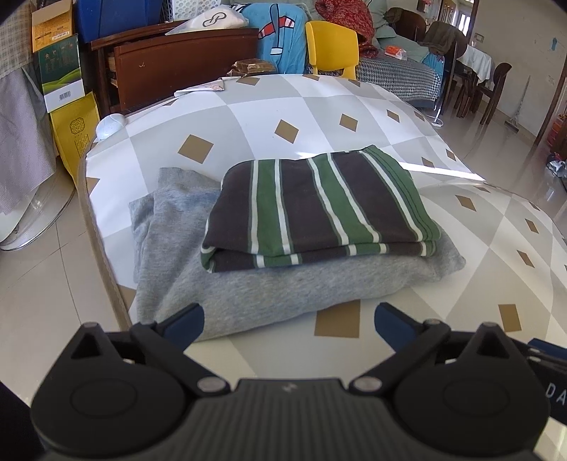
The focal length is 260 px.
Q: What's the depth of pixel (x=176, y=168) in this frame? Answer in a sentence.
A: Its depth is about 338 millimetres.
Q: What's the depth of pixel (x=168, y=133) in this frame? Answer in a sentence.
A: Its depth is about 368 millimetres.
Q: What's the depth of pixel (x=354, y=267) in this frame? Answer in a sentence.
A: Its depth is about 224 millimetres.
Q: What's the depth of pixel (x=476, y=412) in this frame? Answer in a sentence.
A: Its depth is about 40 millimetres.
Q: What's the depth of pixel (x=125, y=351) in this frame? Answer in a sentence.
A: Its depth is about 79 millimetres.
Q: What's the depth of pixel (x=86, y=128) in this frame? Answer in a sentence.
A: Its depth is about 597 millimetres.
Q: From this vantage point, how far off is pixel (x=172, y=184)? Answer in a sentence.
A: I'd say 311 millimetres.
Q: What is the distance between pixel (x=86, y=128) and pixel (x=168, y=133), measured point to point? Tell me briefly.
A: approx 541 millimetres
